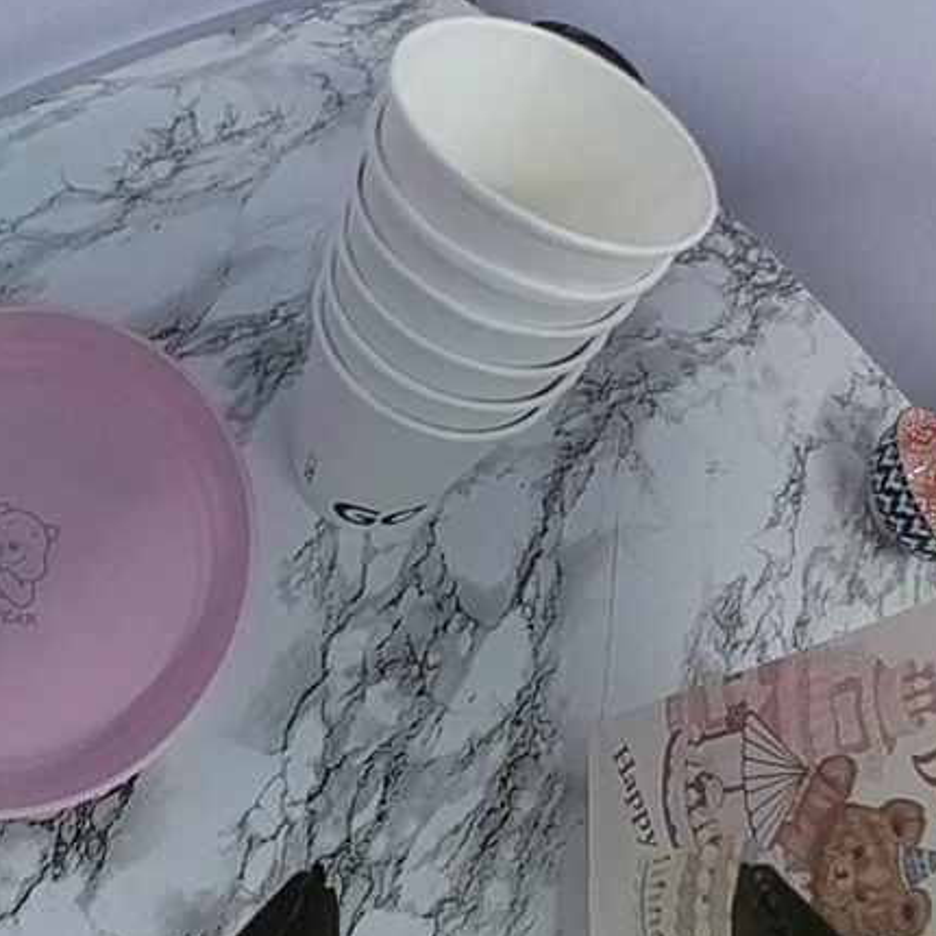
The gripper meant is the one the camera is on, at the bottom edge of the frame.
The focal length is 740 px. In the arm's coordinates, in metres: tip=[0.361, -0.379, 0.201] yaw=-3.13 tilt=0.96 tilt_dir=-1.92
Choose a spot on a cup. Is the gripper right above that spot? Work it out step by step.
Cup: at (375, 469)
Going straight down, the gripper lands at: (304, 867)
Gap right in the picture ≈ 0.002 m
Gap up in the picture ≈ 0.131 m
Picture right, in the arm's axes = (cos(yaw), sin(yaw)) = (cos(-3.13), sin(-3.13)) = (-1.000, -0.012)
Picture up, in the arm's axes = (-sin(yaw), cos(yaw)) = (0.012, -1.000)
Move = gap right · picture right + gap up · picture up = 0.002 · (-1.000, -0.012) + 0.131 · (0.012, -1.000) = (0.000, -0.131) m
New position = tip + move = (0.361, -0.379) + (0.000, -0.131) = (0.361, -0.510) m
Distance to move = √(0.000² + (-0.131)²) = 0.131 m
Lined up (within 0.02 m)? 0.131 ≥ 0.02, so no
